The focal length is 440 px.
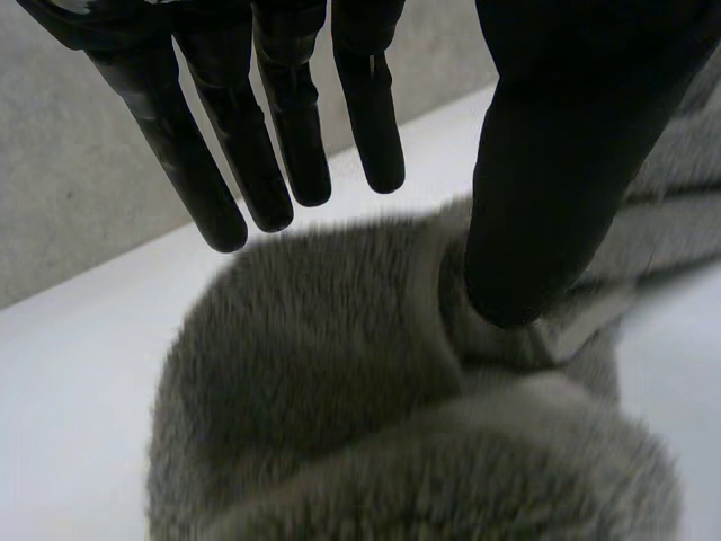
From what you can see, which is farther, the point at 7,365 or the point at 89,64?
the point at 89,64

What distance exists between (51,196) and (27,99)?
0.387 ft

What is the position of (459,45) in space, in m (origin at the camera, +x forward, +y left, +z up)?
(0.795, -0.176, 0.414)

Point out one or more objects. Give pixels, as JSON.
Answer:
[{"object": "towel", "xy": [372, 395]}]

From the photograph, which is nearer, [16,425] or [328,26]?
[16,425]

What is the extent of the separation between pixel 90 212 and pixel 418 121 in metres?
0.530

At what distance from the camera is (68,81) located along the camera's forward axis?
54.8 cm

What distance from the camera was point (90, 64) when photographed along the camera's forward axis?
0.554 m

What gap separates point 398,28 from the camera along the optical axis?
2.395ft

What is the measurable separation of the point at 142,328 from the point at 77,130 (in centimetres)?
30.5

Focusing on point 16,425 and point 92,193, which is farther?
point 92,193

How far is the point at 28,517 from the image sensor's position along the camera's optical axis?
30.8cm

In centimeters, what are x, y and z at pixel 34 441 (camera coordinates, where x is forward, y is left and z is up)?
(36.5, 27.2, -13.9)

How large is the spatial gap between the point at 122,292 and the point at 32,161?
213 mm

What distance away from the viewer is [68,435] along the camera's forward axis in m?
0.360

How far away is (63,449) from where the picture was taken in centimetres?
35.0

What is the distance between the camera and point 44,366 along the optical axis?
43.6cm

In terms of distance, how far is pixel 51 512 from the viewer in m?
0.307
